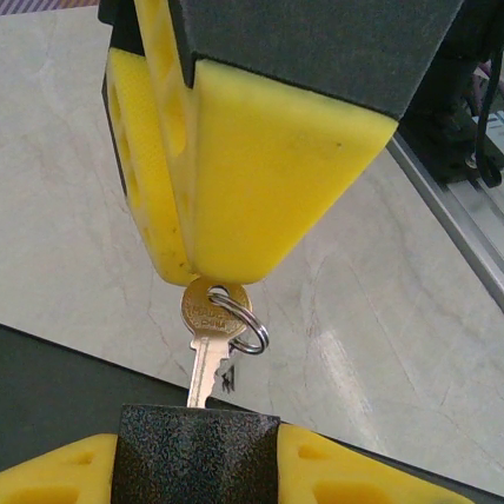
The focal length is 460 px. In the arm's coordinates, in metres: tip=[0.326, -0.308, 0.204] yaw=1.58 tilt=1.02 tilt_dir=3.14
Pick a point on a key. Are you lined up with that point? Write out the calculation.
Key: pixel (203, 311)
Where the gripper would land, going straight down: (193, 459)
Error right in the image ≈ 0.002 m
Error up in the image ≈ 0.033 m
Image right, in the arm's axes = (cos(yaw), sin(yaw)) = (cos(1.58), sin(1.58)) = (-0.009, 1.000)
Image up, in the arm's axes = (-sin(yaw), cos(yaw)) = (-1.000, -0.009)
Move = error right × image right + error up × image up = 0.002 × (-0.009, 1.000) + 0.033 × (-1.000, -0.009) = (-0.033, 0.002) m
Goal = tip + move = (0.326, -0.308) + (-0.033, 0.002) = (0.293, -0.306) m
Distance to move = √((-0.033)² + 0.002²) = 0.033 m
Lined up (within 0.02 m)? 0.033 ≥ 0.02, so no
